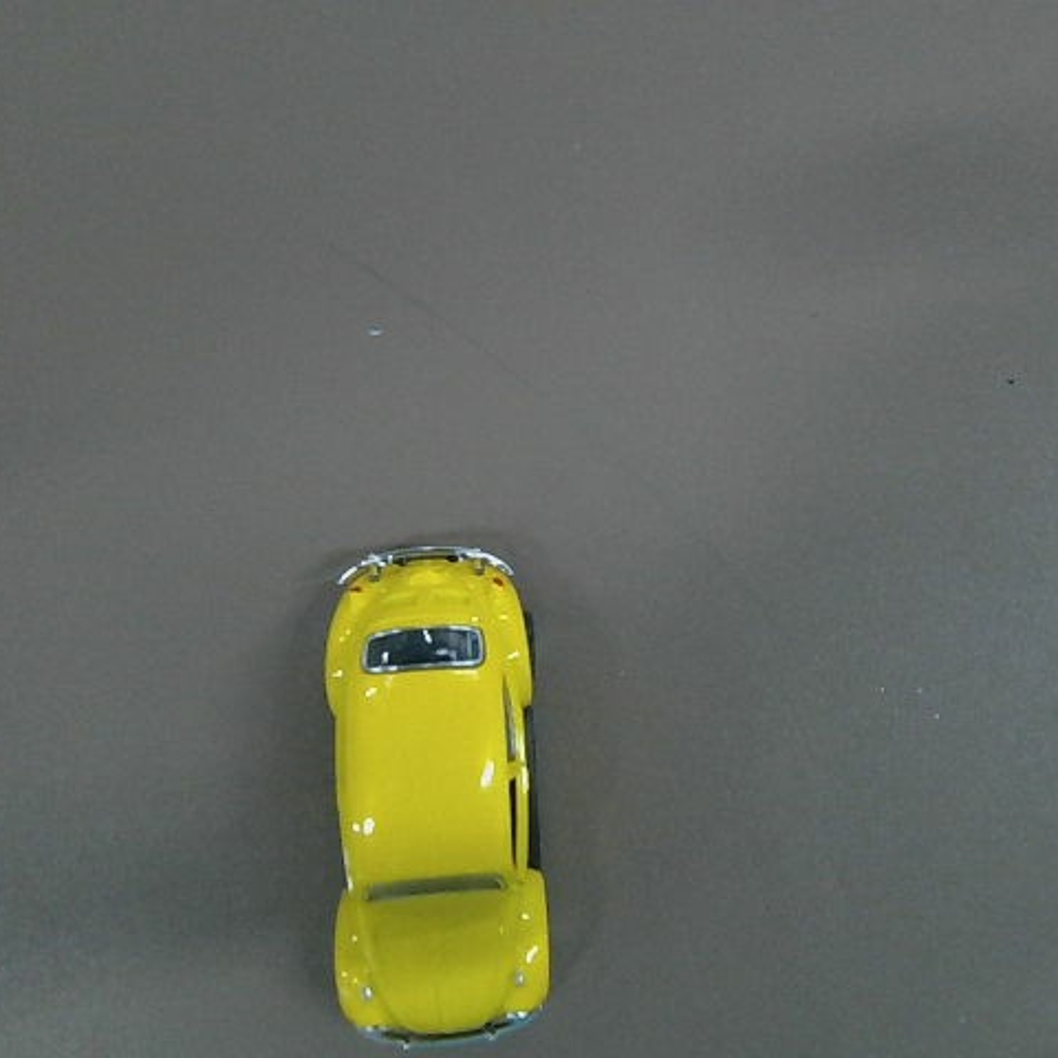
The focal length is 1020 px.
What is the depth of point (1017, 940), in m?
0.24
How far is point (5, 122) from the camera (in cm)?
25.5
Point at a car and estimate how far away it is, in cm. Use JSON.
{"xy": [430, 651], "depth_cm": 21.5}
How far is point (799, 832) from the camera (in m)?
0.25
